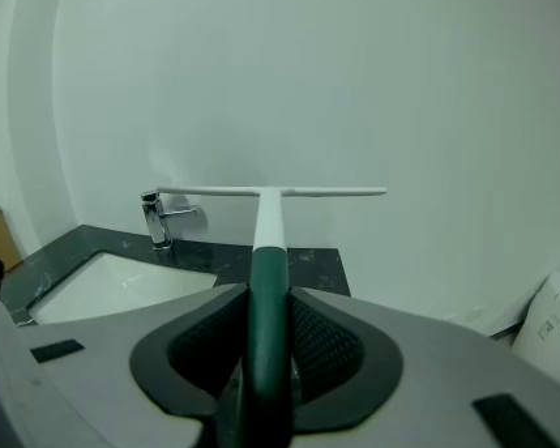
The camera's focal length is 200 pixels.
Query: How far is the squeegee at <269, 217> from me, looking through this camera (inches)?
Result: Approximately 5.1 in.
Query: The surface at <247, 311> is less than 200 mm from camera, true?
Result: yes
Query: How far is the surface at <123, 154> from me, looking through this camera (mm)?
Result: Close to 463 mm.
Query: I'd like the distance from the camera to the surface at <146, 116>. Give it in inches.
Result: 16.0 in from the camera.
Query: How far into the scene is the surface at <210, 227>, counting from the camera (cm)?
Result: Close to 53.6 cm.
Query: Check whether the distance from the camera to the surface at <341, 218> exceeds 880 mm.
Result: no
